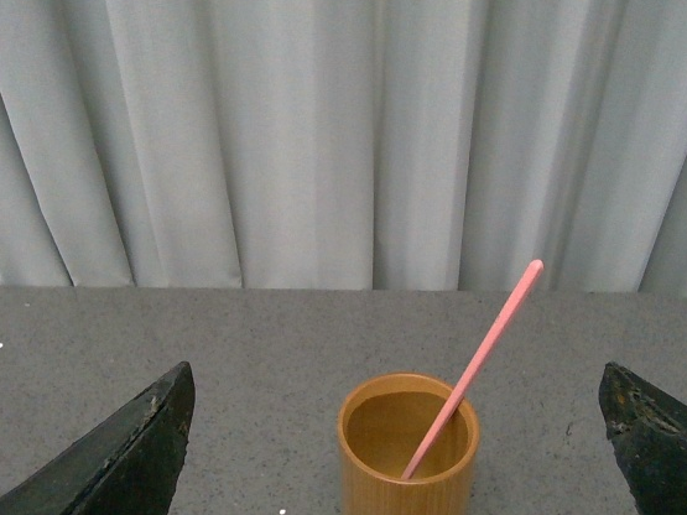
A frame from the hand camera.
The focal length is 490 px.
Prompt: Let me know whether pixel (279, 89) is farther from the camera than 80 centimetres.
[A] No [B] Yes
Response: [A] No

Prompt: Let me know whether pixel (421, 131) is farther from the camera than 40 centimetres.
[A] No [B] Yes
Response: [B] Yes

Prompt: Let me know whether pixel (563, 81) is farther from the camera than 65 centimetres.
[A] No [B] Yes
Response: [A] No

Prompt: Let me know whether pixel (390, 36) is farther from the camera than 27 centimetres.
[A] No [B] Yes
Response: [B] Yes

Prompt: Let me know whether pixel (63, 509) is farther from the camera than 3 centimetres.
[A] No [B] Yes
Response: [B] Yes

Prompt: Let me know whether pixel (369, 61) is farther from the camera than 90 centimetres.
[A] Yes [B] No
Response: [B] No

